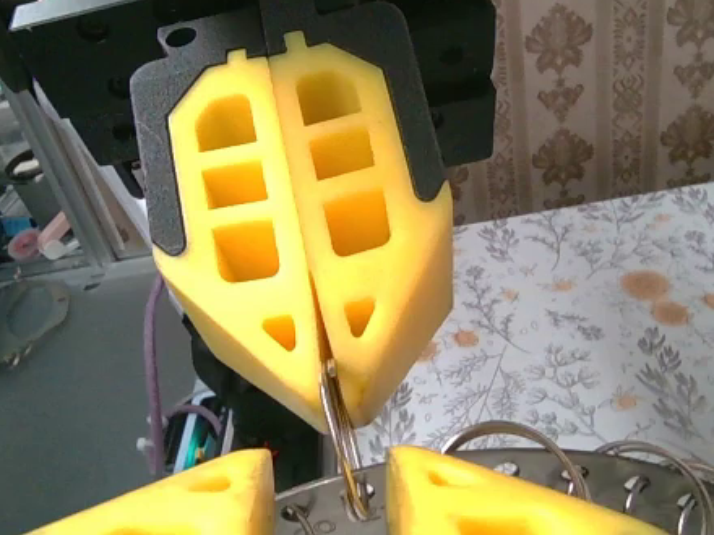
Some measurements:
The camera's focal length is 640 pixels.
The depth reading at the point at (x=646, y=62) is 26.3 in.
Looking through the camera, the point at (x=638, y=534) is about 2.7 in away.
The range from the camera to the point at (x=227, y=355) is 4.4 in.
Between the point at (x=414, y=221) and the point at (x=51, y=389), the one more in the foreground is the point at (x=414, y=221).
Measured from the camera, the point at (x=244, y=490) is 3.1 in away.
